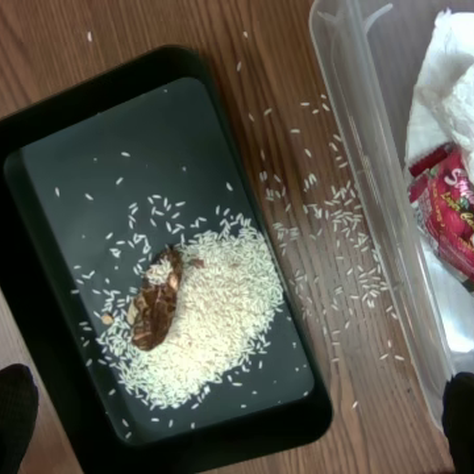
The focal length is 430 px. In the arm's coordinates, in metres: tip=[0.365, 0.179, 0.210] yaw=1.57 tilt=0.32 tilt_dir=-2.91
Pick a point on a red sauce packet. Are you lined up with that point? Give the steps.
Red sauce packet: pixel (444, 198)
Spot straight below the gripper: (265, 244)
Error right in the picture ≈ 0.111 m
Error up in the picture ≈ 0.036 m
Picture right, in the arm's axes = (cos(yaw), sin(yaw)) = (cos(1.57), sin(1.57)) = (0.001, 1.000)
Picture up, in the arm's axes = (-sin(yaw), cos(yaw)) = (-1.000, 0.001)
Move = error right × picture right + error up × picture up = 0.111 × (0.001, 1.000) + 0.036 × (-1.000, 0.001) = (-0.036, 0.111) m
Target = tip + move = (0.365, 0.179) + (-0.036, 0.111) = (0.329, 0.290) m
Distance to move = √((-0.036)² + 0.111²) = 0.117 m
Lined up (within 0.02 m)? 0.117 ≥ 0.02, so no
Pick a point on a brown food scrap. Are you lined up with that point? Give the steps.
Brown food scrap: pixel (154, 303)
Spot straight below the gripper: (265, 244)
Error right in the picture ≈ -0.074 m
Error up in the picture ≈ -0.039 m
Picture right, in the arm's axes = (cos(yaw), sin(yaw)) = (cos(1.57), sin(1.57)) = (0.001, 1.000)
Picture up, in the arm's axes = (-sin(yaw), cos(yaw)) = (-1.000, 0.001)
Move = error right × picture right + error up × picture up = -0.074 × (0.001, 1.000) + (-0.039) × (-1.000, 0.001) = (0.039, -0.074) m
Target = tip + move = (0.365, 0.179) + (0.039, -0.074) = (0.404, 0.105) m
Distance to move = √(0.039² + (-0.074)²) = 0.084 m
Lined up (within 0.02 m)? 0.084 ≥ 0.02, so no
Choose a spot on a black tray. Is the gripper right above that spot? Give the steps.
Black tray: pixel (142, 111)
Spot straight below the gripper: (265, 244)
Error right in the picture ≈ -0.086 m
Error up in the picture ≈ 0.092 m
Picture right, in the arm's axes = (cos(yaw), sin(yaw)) = (cos(1.57), sin(1.57)) = (0.001, 1.000)
Picture up, in the arm's axes = (-sin(yaw), cos(yaw)) = (-1.000, 0.001)
Move = error right × picture right + error up × picture up = -0.086 × (0.001, 1.000) + 0.092 × (-1.000, 0.001) = (-0.092, -0.086) m
Target = tip + move = (0.365, 0.179) + (-0.092, -0.086) = (0.273, 0.093) m
Distance to move = √((-0.092)² + (-0.086)²) = 0.126 m
Lined up (within 0.02 m)? 0.126 ≥ 0.02, so no
